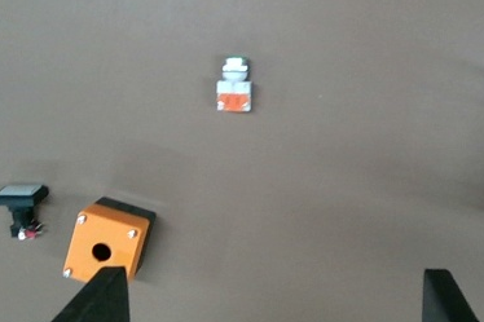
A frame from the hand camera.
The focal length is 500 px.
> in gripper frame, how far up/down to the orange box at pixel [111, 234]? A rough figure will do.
down: 4in
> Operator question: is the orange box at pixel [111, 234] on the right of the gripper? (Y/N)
N
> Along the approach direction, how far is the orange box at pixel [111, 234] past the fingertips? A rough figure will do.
15in
